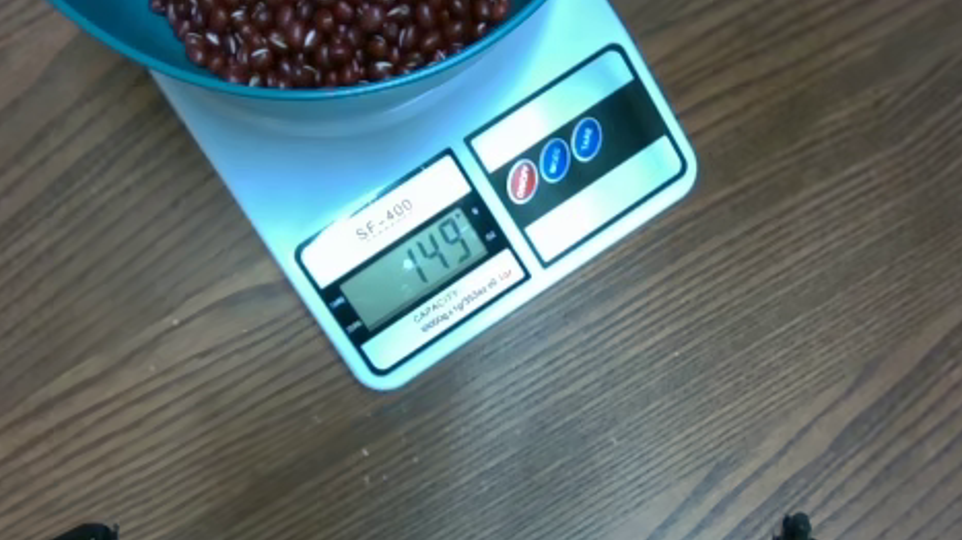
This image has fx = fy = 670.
[request] what depth is the display at pixel x=441, y=250 at
Give it in cm. Just the number.
[reply] 24.7
[request] Next: overall length of the display at pixel x=441, y=250. Give it in cm. Just the number.
[reply] 5.2
[request] how wide the display at pixel x=441, y=250 is? Give it in cm. Just the number.
[reply] 2.1
[request] Find the distance between the scale at pixel x=433, y=205 and the camera. Give it in cm. Just the number.
[reply] 24.3
